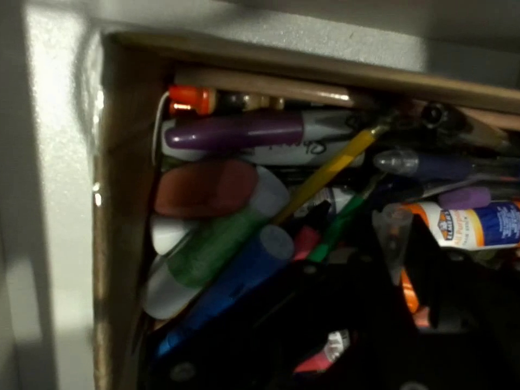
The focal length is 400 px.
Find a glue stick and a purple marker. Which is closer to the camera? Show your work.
Glue stick: at (481, 221), depth ≈ 19.9 cm
Purple marker: at (237, 130), depth ≈ 14.6 cm
Compare the depths: 14.6 < 19.9
Closer: purple marker
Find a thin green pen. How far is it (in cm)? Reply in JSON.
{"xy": [339, 227], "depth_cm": 16.2}
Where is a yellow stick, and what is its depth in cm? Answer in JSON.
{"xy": [328, 171], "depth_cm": 15.9}
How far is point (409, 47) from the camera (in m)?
0.238
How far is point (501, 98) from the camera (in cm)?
14.1
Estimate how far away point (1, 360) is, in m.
0.188
